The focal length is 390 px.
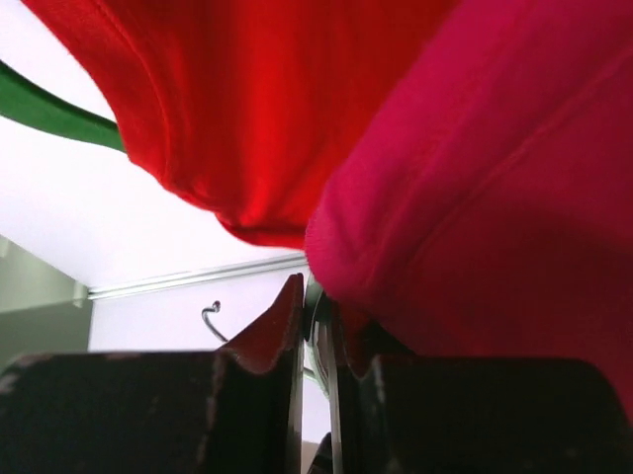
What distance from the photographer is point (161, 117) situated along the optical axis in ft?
0.538

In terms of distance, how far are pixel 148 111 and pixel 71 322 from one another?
1040 millimetres

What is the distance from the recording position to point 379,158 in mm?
109

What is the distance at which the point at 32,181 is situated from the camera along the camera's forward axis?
2.105 feet

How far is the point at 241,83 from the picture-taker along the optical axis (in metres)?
0.156

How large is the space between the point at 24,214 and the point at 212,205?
2.245 feet

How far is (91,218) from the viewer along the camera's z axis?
2.467ft

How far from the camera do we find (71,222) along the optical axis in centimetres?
75.4

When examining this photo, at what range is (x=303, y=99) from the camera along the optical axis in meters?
0.163

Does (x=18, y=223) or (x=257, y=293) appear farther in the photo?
(x=257, y=293)

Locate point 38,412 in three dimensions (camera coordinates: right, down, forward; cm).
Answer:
(-2.3, 1.4, 3.1)

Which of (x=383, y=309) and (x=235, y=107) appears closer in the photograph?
(x=383, y=309)

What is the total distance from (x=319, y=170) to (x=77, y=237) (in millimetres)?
775

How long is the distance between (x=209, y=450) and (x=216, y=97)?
15.3 cm

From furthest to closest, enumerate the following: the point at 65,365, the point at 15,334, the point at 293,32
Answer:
the point at 15,334, the point at 293,32, the point at 65,365

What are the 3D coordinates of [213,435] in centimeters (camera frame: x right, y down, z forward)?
(-1.0, 1.9, 3.7)

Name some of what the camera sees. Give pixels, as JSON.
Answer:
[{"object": "t-shirt", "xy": [495, 197]}, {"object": "thin hanger", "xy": [315, 326]}]

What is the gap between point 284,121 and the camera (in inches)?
6.93
